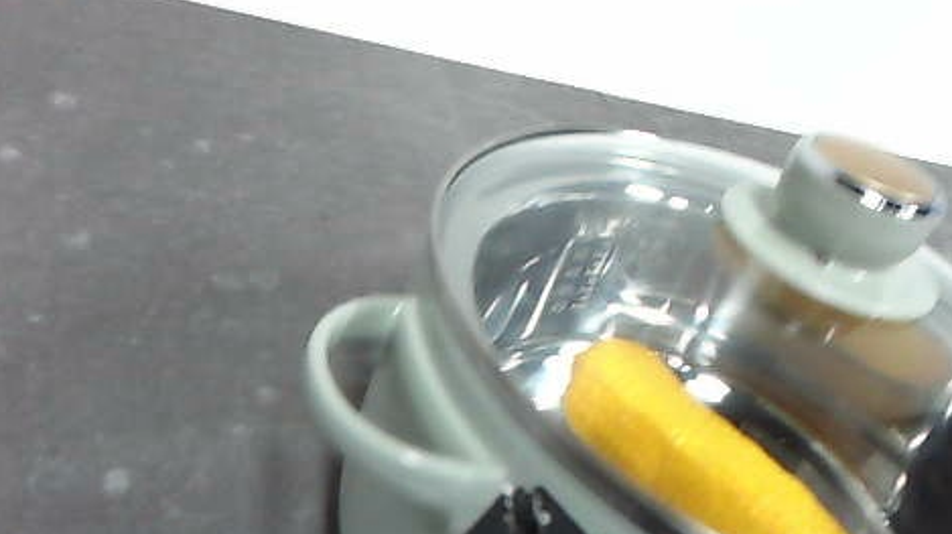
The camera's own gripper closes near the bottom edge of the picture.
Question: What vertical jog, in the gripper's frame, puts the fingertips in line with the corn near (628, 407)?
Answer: down by 7.1 centimeters

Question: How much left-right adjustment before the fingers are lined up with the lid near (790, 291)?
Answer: right by 7.6 centimeters

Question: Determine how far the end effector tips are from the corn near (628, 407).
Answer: 20.6 centimeters

